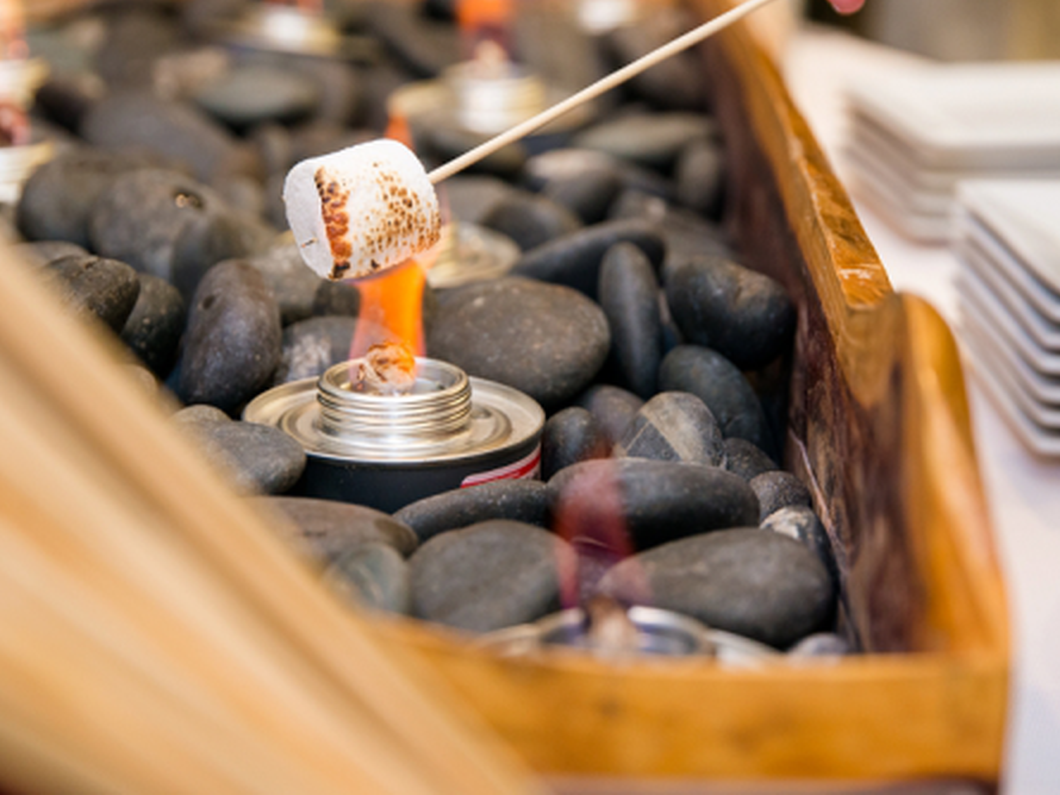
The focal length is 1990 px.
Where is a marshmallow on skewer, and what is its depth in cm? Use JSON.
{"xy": [363, 210], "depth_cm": 51.6}
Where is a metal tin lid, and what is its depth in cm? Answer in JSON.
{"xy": [398, 417], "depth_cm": 50.6}
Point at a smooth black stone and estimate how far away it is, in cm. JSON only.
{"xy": [732, 584], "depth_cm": 44.3}
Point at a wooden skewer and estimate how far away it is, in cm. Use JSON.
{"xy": [701, 32], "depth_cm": 55.8}
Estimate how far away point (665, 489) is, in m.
0.471
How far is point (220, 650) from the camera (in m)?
0.338
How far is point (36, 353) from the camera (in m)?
0.333
